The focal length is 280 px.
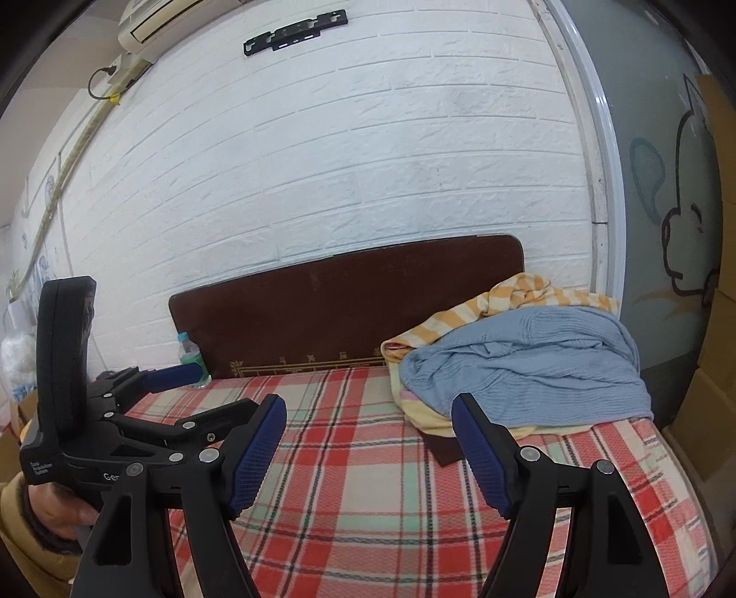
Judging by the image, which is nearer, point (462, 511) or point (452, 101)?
point (462, 511)

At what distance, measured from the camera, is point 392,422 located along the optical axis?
445mm

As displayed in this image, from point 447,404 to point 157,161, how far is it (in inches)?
33.32

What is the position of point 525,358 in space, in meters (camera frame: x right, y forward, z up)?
(0.248, 0.399, -0.057)

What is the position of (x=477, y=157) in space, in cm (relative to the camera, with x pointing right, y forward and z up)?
(20.2, 43.5, 30.7)

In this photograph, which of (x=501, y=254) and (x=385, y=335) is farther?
(x=385, y=335)

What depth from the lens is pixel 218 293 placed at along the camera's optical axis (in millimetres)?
609

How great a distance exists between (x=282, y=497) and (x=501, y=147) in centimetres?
70.5

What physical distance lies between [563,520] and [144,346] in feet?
3.815

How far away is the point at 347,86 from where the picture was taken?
39.9 centimetres

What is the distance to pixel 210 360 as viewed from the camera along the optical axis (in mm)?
703

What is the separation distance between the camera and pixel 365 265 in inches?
21.05

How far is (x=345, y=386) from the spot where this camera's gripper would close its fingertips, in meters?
0.454

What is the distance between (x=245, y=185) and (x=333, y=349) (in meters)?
0.411

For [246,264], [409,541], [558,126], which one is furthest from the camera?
[246,264]

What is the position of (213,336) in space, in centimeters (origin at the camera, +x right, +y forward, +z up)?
(-41.0, 66.6, -3.8)

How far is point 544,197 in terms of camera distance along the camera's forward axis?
0.440m

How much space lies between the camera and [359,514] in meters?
0.310

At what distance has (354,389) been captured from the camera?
556mm

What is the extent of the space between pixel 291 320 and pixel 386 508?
432mm

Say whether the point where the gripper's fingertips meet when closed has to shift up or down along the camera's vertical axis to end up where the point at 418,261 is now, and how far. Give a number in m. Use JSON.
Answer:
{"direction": "up", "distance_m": 0.151}

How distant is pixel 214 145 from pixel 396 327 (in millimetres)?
576

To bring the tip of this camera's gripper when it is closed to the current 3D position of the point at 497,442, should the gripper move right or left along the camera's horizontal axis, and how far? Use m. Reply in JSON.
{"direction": "right", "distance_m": 0.040}

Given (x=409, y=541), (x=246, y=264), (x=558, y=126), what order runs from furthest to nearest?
(x=246, y=264) → (x=558, y=126) → (x=409, y=541)

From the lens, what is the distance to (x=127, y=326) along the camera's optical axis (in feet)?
2.418

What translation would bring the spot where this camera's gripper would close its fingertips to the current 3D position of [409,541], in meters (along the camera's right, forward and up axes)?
(0.046, 0.131, -0.222)
